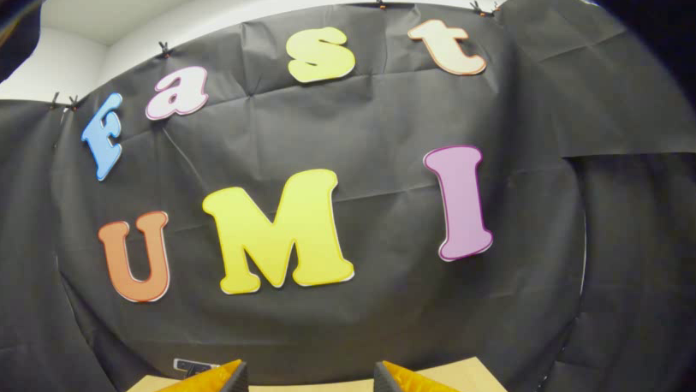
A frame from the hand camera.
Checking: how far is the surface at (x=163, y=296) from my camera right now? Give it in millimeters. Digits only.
620
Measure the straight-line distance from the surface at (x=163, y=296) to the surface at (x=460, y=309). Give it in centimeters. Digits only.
86
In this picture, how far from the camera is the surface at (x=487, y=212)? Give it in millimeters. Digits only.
677
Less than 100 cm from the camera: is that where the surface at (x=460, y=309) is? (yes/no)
yes
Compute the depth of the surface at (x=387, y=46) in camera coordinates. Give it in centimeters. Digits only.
79
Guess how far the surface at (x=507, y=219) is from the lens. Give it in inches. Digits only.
27
